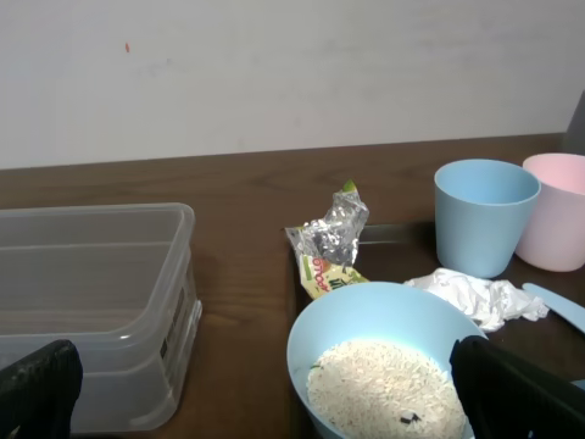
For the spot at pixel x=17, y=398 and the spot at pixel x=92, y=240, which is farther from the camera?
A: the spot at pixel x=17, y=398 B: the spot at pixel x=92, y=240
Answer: B: the spot at pixel x=92, y=240
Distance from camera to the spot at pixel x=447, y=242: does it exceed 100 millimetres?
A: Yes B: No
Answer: A: Yes
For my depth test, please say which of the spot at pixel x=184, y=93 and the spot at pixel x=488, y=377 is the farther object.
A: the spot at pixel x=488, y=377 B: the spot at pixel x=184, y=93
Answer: B: the spot at pixel x=184, y=93
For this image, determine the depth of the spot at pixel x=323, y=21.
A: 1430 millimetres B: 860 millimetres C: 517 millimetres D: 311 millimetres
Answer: C: 517 millimetres
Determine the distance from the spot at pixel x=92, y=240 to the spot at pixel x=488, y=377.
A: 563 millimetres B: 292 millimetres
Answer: B: 292 millimetres
